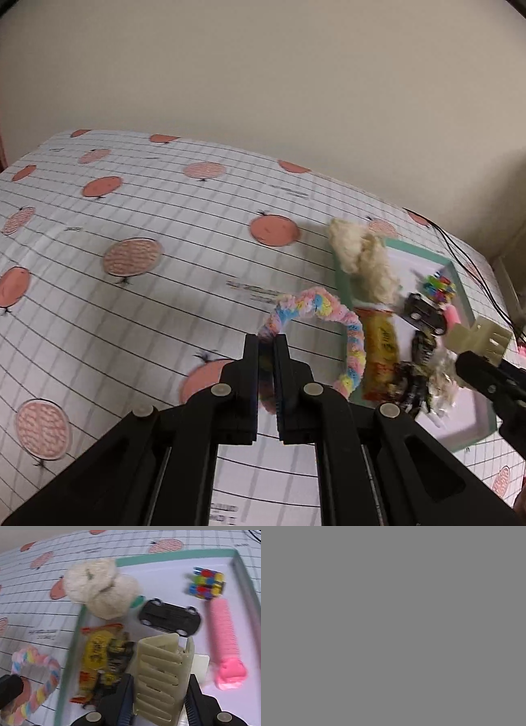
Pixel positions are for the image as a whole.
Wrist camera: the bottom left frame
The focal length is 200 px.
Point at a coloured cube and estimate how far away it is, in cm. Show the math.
Pixel: (207, 586)
Edge pixels: (190, 579), (223, 589)
Size in the image = √((223 − 190)² + (589 − 579)²) = 34 px
Actual size ≈ 4.5 cm
Distance = focal length × actual size / size in the image = 200 × 4.5 / 34 = 26.5 cm
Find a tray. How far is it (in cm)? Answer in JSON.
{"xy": [246, 589], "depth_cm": 25.2}
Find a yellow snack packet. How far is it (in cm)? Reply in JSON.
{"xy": [97, 655], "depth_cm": 21.6}
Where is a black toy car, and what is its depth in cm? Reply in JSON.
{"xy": [168, 616], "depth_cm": 23.0}
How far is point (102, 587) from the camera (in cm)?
24.7
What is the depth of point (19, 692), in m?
0.144
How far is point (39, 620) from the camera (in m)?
0.309
